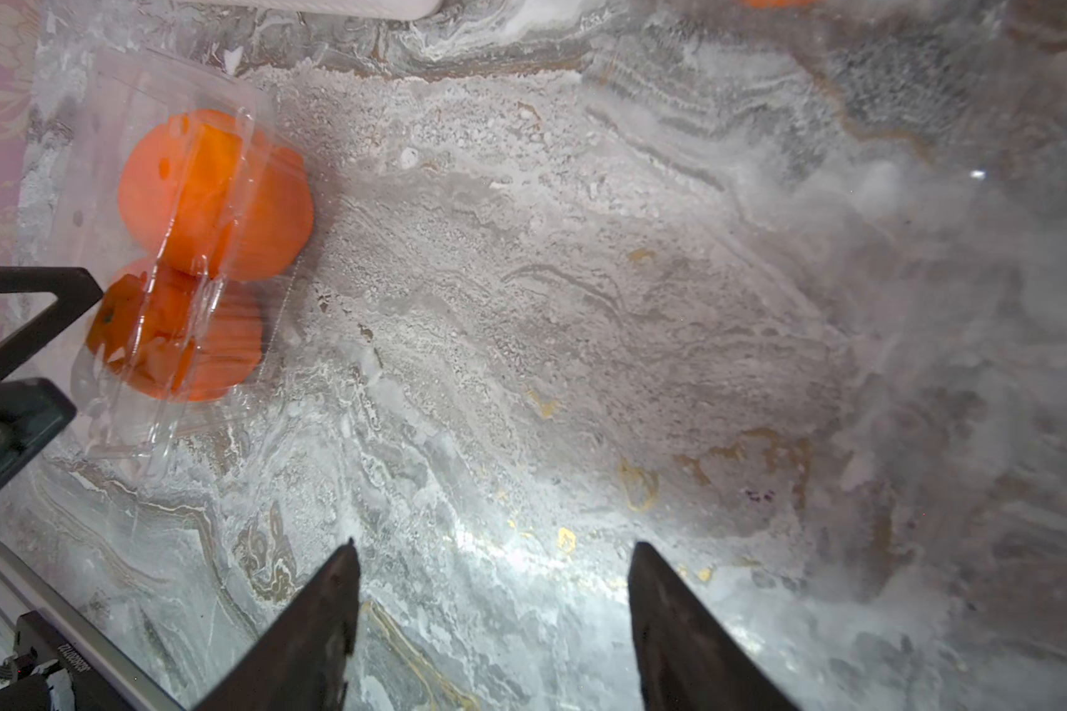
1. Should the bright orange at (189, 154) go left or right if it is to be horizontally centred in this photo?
right
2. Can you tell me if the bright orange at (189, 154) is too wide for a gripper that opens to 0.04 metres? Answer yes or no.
yes
